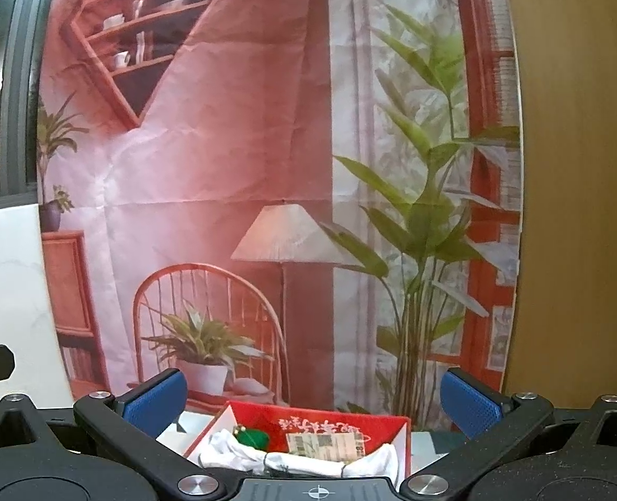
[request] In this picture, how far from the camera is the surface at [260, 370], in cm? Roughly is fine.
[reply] 94
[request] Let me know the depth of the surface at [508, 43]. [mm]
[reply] 684
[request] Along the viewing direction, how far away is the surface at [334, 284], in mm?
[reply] 863
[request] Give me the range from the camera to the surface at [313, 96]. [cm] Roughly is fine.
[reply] 79
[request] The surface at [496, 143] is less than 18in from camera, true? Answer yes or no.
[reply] no
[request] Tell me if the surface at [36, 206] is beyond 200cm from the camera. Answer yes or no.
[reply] no
